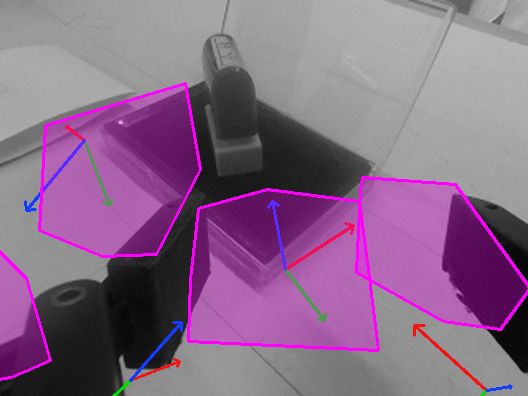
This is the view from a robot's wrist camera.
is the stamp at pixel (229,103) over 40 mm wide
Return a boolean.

false

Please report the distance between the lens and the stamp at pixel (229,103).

159 mm

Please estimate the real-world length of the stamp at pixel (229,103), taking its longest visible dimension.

68 mm

